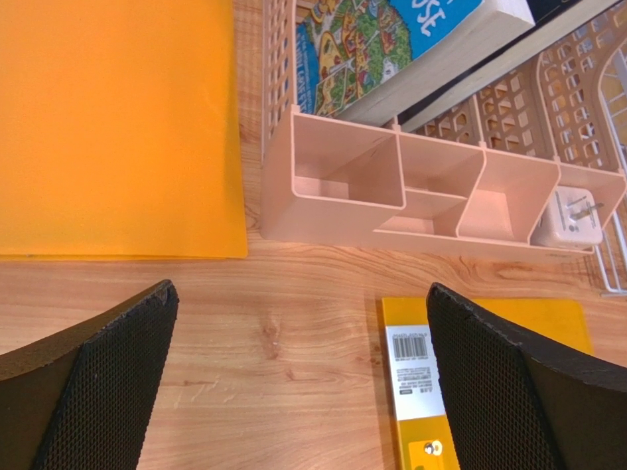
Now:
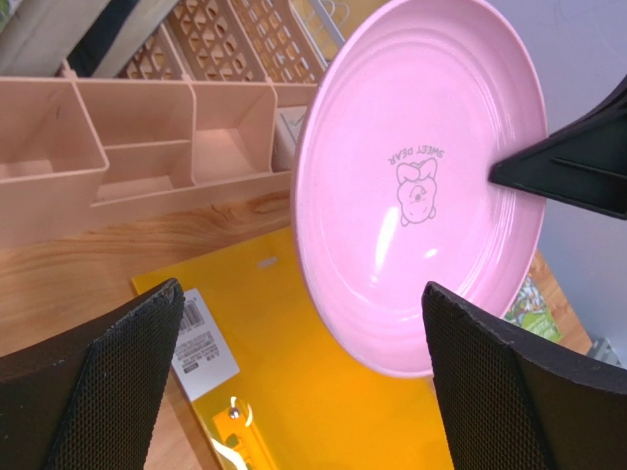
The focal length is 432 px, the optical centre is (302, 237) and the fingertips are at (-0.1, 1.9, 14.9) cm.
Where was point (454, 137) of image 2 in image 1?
out of view
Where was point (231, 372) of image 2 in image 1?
[437, 411]
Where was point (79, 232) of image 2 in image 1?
[353, 246]
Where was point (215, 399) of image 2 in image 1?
[416, 427]
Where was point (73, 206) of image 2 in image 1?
[362, 227]
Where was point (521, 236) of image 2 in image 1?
out of view
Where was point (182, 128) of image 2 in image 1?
[463, 186]
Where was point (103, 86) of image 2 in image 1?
[417, 141]
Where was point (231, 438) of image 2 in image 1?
[419, 469]
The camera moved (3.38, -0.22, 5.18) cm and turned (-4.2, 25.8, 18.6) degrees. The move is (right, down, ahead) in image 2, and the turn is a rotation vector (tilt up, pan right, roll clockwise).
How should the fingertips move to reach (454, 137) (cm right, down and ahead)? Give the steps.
Same point in image 1: out of view, so can't triangulate
Depth ≈ 24.9 cm
Right of the camera = (x − centre x) × depth / focal length = (454 − 302) × 24.9 / 432 = 8.8 cm
Down from the camera = (y − centre y) × depth / focal length = (137 − 237) × 24.9 / 432 = -5.8 cm
From the fingertips = (right, down, depth) − fingertips = (8.8, -5.8, 24.9) − (-0.1, 1.9, 14.9) = (8.9, -7.7, 10.0) cm
Is that point where the fingertips would close? no
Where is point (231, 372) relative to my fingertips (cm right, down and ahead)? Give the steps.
Same point in image 1: (437, 411)
Lens distortion: small
Corrected for the turn = (437, 411) rotated by (4.2, -25.8, -18.6) degrees = (280, 349)
Shift in x = 280 − 231 = 49 px
Pixels from centre = 280 − 302 = -22 px
Depth = (focal length × move right − pixels from centre × move ahead) / shift = (432 × 3.38 − (-22) × 5.18) / 49 = (1460.16 − (-113.96)) / 49 = 1574.12 / 49 = 32.1 cm
Right of the camera = (x − centre x) × depth / focal length = (231 − 302) × 32.1 / 432 = -5.3 cm
Down from the camera = (y − centre y) × depth / focal length = (372 − 237) × 32.1 / 432 = 10.0 cm
From the fingertips = (right, down, depth) − fingertips = (-5.3, 10.0, 32.1) − (-0.1, 1.9, 14.9) = (-5.2, 8.1, 17.2) cm
Is that point where the fingertips would close? no
